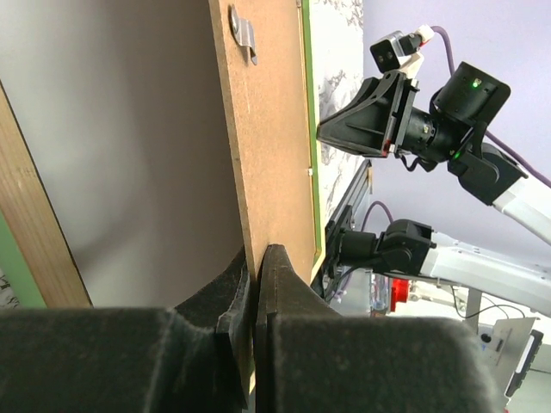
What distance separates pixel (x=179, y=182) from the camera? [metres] 0.210 m, roughly.
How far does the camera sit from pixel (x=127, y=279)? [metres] Depth: 0.179 m.
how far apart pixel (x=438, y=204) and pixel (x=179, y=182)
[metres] About 0.741 m, straight-line.
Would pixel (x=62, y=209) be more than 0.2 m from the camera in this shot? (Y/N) N
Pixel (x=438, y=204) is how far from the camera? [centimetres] The depth is 80.2 cm.
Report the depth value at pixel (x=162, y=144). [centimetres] Roughly 19.4 cm.
